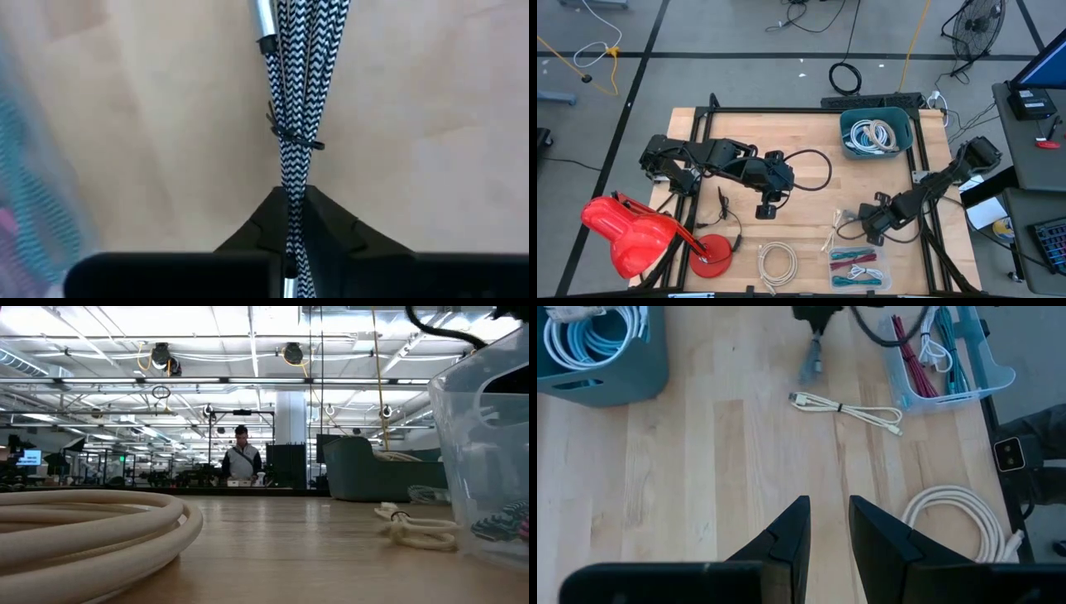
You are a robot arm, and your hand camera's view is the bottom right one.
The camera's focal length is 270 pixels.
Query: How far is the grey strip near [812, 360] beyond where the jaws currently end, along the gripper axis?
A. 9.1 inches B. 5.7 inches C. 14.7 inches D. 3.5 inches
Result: C
